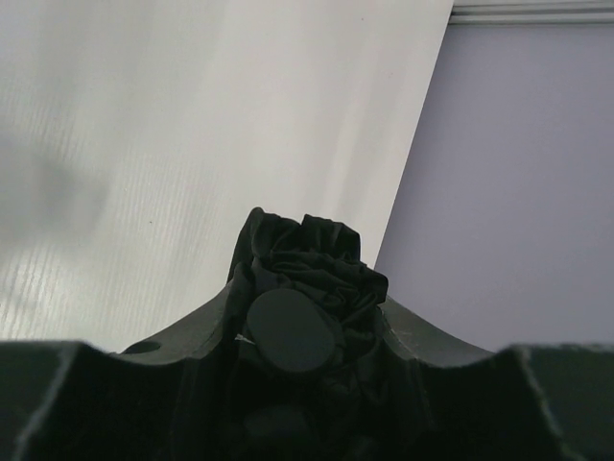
Is distance camera to the point at (570, 95) smaller than 40 centimeters?
[1] Yes
[2] No
[2]
Next: the point at (55, 246) or the point at (307, 434), which is closer to the camera?
[1] the point at (307, 434)
[2] the point at (55, 246)
[1]
Who is nearer to the camera, the round cap located at (289, 331) or the point at (18, 47)?
[1] the round cap located at (289, 331)
[2] the point at (18, 47)
[1]
Does the point at (76, 181) sit beyond the 11 centimeters mark from the camera?
[1] No
[2] Yes
[2]
For this image, is the camera closer to the point at (458, 278) or not, when compared with the point at (236, 427)?
[1] No
[2] Yes
[1]
Between the point at (458, 278) and the round cap located at (289, 331), what's the distance?
[1] 75.8 centimeters
[2] 119.4 centimeters
[3] 30.6 centimeters
[4] 48.2 centimeters
[1]
Estimate how far the point at (76, 181) lies from the point at (236, 427) in the physical scene.
[1] 62.6 centimeters
[2] 15.3 centimeters
[3] 24.5 centimeters
[4] 39.2 centimeters
[3]
